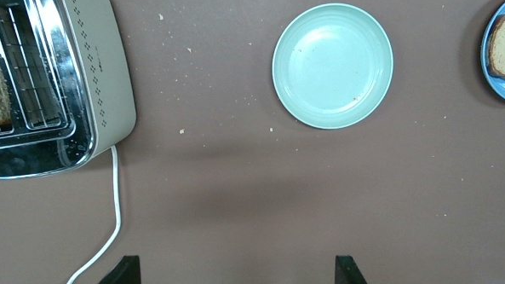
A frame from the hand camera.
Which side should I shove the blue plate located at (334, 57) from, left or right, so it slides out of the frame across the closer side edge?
left
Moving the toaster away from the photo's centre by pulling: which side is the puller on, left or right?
left
